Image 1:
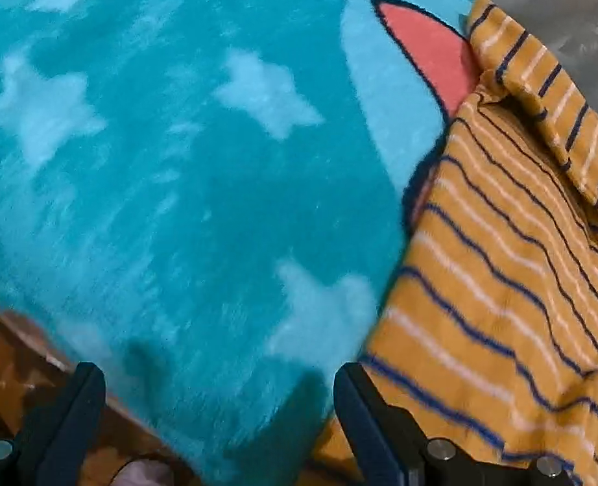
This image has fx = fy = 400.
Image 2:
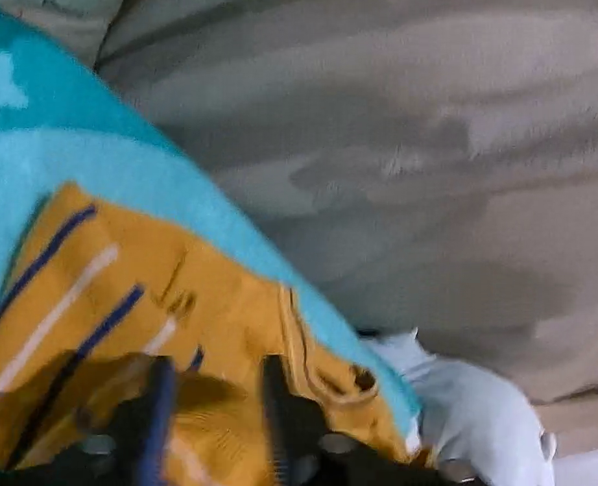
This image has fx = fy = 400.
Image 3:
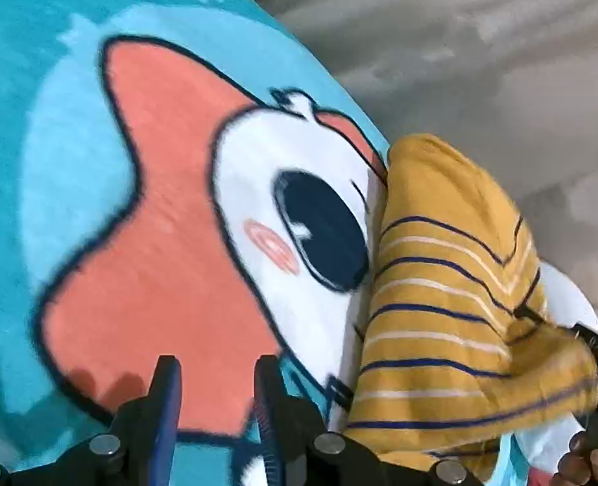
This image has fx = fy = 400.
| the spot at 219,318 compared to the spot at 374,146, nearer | the spot at 219,318 |
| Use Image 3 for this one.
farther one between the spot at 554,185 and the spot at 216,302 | the spot at 554,185 |
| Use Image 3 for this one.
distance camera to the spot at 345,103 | 449 mm |
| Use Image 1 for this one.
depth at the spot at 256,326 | 139 mm |
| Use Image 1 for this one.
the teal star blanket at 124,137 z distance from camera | 146 mm |
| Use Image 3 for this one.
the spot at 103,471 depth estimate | 61 mm |
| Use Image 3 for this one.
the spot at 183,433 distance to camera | 192 mm |
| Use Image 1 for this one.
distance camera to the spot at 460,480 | 68 mm |
